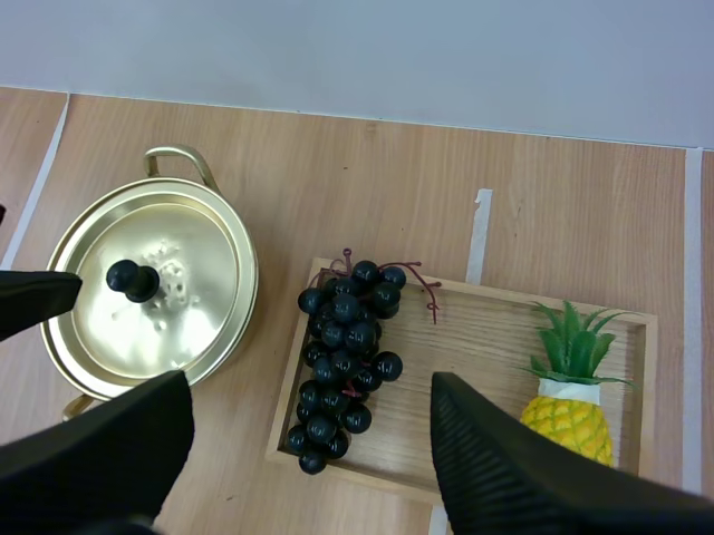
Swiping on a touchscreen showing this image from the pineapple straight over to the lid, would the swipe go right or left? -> left
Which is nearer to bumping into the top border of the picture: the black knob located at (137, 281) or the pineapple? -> the black knob
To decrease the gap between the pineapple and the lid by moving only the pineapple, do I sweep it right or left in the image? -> left
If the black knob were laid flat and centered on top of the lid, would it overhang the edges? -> no
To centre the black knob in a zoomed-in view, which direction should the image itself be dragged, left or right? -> right
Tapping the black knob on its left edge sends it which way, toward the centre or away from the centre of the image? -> toward the centre
